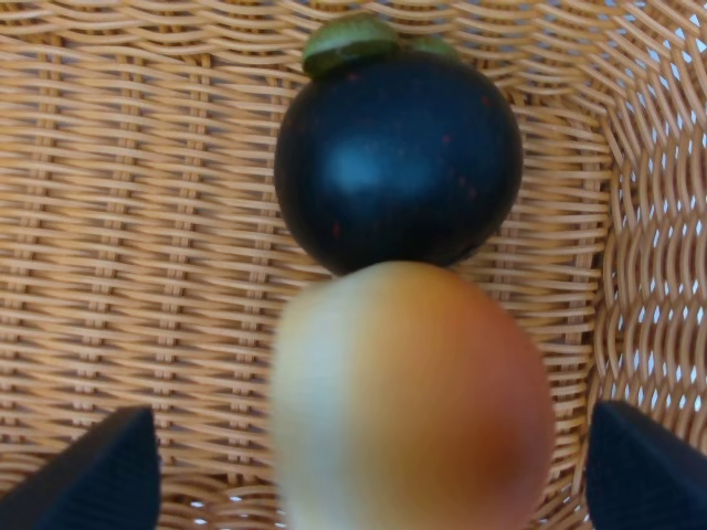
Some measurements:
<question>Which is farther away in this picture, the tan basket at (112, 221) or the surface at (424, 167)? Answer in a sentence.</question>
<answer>The more distant is the tan basket at (112, 221).</answer>
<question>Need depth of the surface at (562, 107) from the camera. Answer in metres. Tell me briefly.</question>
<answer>0.218 m from the camera.</answer>
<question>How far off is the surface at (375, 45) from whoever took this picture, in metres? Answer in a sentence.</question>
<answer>I'd estimate 0.169 m.</answer>
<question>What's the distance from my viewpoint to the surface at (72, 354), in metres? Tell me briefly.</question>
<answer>0.211 m, roughly.</answer>
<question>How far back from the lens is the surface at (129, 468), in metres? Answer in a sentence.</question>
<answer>The depth is 0.106 m.</answer>
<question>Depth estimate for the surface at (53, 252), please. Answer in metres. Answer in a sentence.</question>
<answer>That's 0.209 m.</answer>
